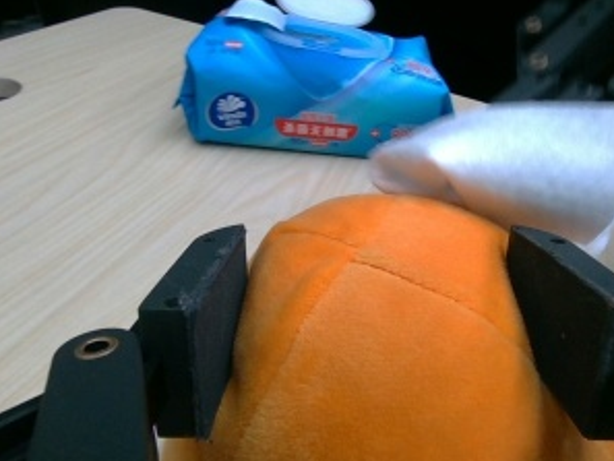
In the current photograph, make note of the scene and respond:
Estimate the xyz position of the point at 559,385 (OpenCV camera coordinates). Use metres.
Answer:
(0.044, 0.027, 0.074)

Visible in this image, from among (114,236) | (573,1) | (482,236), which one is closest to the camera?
(482,236)

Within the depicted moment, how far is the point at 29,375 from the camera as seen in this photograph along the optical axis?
202mm

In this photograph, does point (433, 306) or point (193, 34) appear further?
point (193, 34)

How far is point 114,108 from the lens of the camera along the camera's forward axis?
14.91 inches

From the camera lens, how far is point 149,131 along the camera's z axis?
35.6cm

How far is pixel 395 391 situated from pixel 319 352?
0.01 meters

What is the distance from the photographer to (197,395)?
71mm

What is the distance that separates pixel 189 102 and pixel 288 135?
74 mm

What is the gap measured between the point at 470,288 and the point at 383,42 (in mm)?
314

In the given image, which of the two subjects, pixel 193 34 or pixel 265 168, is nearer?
pixel 265 168

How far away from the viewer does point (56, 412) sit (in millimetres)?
54

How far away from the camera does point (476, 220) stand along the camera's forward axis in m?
0.11

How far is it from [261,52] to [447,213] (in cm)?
25.5

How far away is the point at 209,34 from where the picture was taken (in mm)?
320

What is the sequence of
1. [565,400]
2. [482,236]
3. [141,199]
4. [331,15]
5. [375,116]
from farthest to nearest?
[331,15], [375,116], [141,199], [482,236], [565,400]

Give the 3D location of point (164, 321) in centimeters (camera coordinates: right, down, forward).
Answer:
(-2.1, 1.4, 6.8)

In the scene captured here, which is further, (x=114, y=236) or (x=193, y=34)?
(x=193, y=34)

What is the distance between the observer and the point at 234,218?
287 millimetres

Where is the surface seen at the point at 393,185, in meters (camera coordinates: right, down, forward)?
(0.020, -0.011, 0.103)

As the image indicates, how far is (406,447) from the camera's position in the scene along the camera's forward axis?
0.223 ft

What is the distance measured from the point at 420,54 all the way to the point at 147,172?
0.739ft

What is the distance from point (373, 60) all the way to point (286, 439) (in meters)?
0.30
